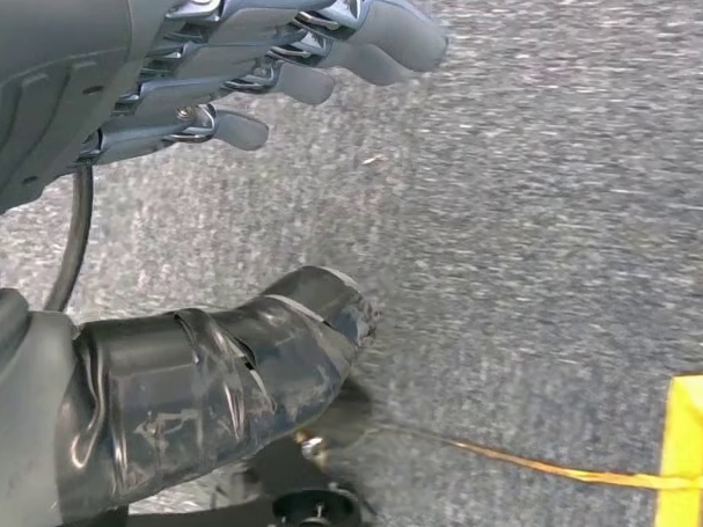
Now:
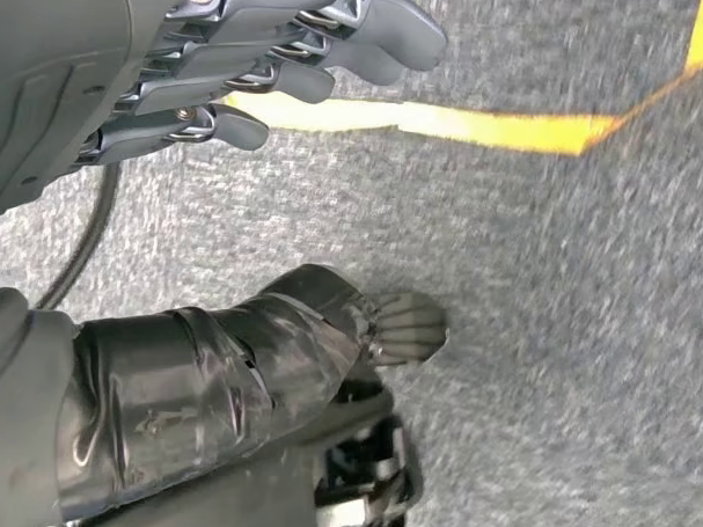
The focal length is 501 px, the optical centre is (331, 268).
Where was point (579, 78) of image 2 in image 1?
[512, 254]
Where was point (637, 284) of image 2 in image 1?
[553, 445]
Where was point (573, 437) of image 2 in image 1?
out of view
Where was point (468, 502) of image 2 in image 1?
out of view
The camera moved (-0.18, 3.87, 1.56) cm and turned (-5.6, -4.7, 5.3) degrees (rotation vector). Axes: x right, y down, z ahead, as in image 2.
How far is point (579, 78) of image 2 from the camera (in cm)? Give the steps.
Same point in image 1: (512, 254)
Lens distortion: small
With the camera's turn undone = (512, 254) rotated by (5.6, 4.7, -5.3) degrees = (557, 184)
Disparity in y = 184 - 78 = 106 px
Pixels from centre = 184 - 268 = -84 px
Depth = (focal length * move down - pixels from centre * move ahead) / disparity = (501 * 3.87 - (-84) * 1.56) / 106 = (1938.87 - (-131.04)) / 106 = 2069.91 / 106 = 19.5 cm
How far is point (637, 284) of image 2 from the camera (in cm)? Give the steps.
Same point in image 1: (553, 445)
Lens distortion: small
With the camera's turn undone = (553, 445) rotated by (5.6, 4.7, -5.3) degrees = (611, 375)
Disparity in y = 375 - 284 = 91 px
Pixels from centre = 375 - 268 = 107 px
Depth = (focal length * move down - pixels from centre * move ahead) / disparity = (501 * 3.87 - 107 * 1.56) / 91 = (1938.87 - 166.92) / 91 = 1771.95 / 91 = 19.5 cm
